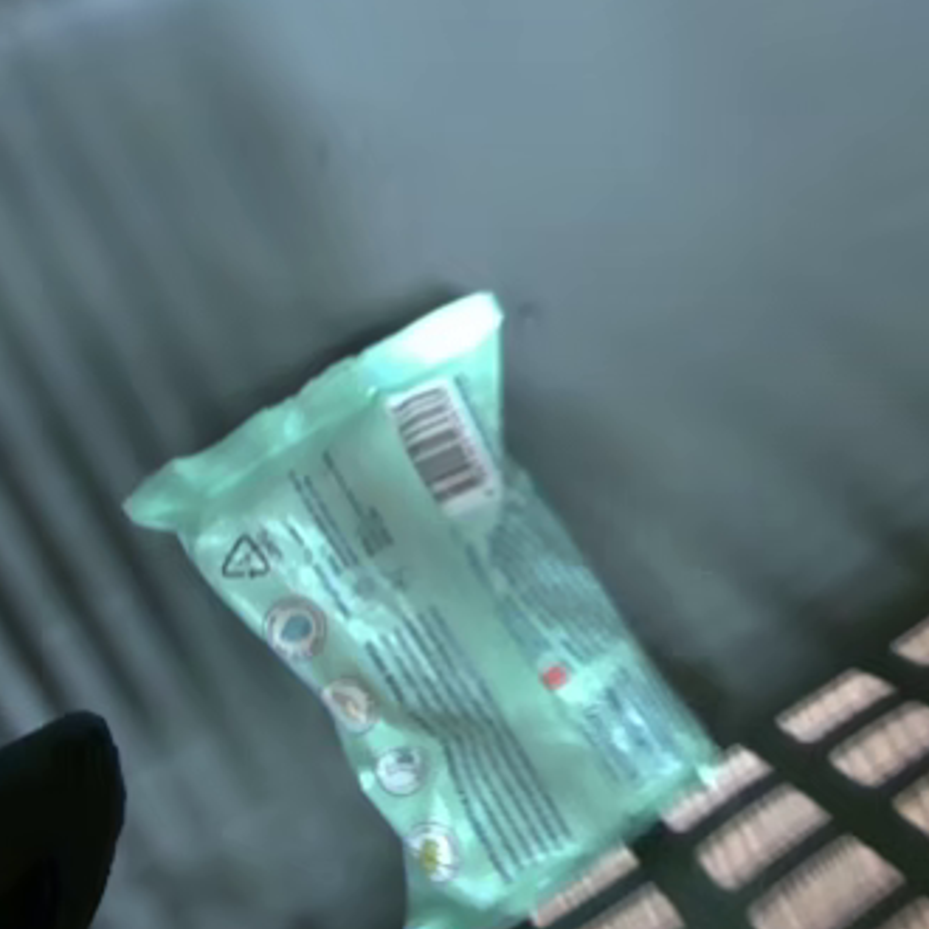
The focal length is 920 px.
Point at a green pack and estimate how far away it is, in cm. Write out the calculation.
Pixel: (373, 536)
Endpoints: (302, 392), (585, 869)
Span in the image = √((585 - 302)² + (869 - 392)²) = 555 px
Actual span ≈ 11.9 cm
Distance from the camera = focal length × actual span / span in the image = 920 × 11.9 / 555 = 19.7 cm
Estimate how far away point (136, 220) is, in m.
0.205
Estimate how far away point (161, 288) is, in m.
0.207
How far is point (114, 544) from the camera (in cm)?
20.3
